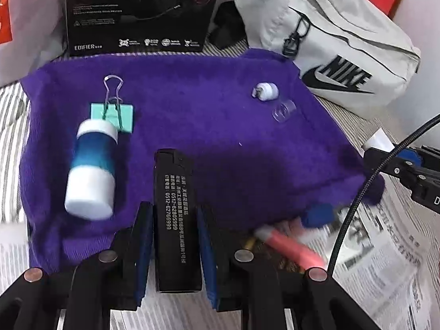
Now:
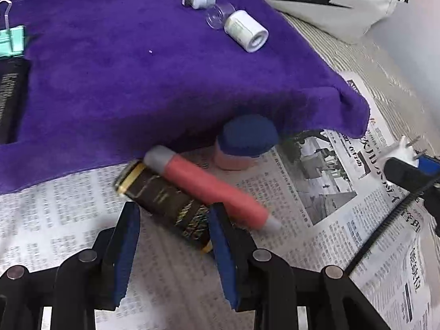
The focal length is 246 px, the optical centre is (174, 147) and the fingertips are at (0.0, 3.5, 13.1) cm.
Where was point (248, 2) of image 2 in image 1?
[300, 95]
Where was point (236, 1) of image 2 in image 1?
[292, 94]
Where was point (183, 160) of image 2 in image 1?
[277, 231]
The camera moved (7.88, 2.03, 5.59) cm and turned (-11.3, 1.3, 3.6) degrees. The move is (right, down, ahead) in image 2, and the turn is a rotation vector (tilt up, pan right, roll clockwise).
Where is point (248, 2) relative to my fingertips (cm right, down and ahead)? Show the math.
Same point in image 1: (300, 95)
Lens distortion: too large to triangulate
Depth ≈ 22.7 cm
Right of the camera ≈ 8.2 cm
Down from the camera ≈ -15.9 cm
From the fingertips = (right, down, depth) - fingertips = (8.2, -15.9, 22.7) - (0.0, 3.5, 13.1) = (8.2, -19.4, 9.6) cm
Would closing now pinch that exact spot? no
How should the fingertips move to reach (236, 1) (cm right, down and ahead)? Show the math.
Same point in image 1: (292, 94)
Lens distortion: too large to triangulate
Depth ≈ 23.9 cm
Right of the camera ≈ 7.2 cm
Down from the camera ≈ -16.7 cm
From the fingertips = (right, down, depth) - fingertips = (7.2, -16.7, 23.9) - (0.0, 3.5, 13.1) = (7.2, -20.2, 10.8) cm
Would closing now pinch that exact spot? no
